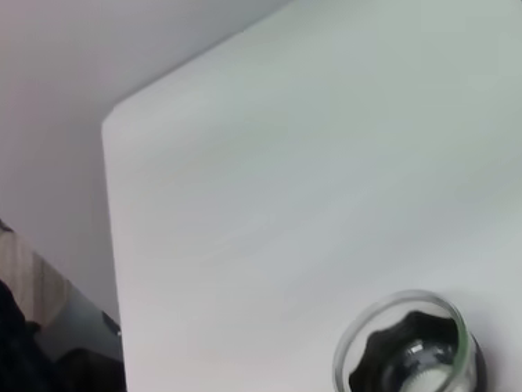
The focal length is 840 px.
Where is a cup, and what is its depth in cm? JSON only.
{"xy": [409, 362], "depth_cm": 46.5}
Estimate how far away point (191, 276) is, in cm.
61.9
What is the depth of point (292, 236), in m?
0.60
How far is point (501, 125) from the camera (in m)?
0.59
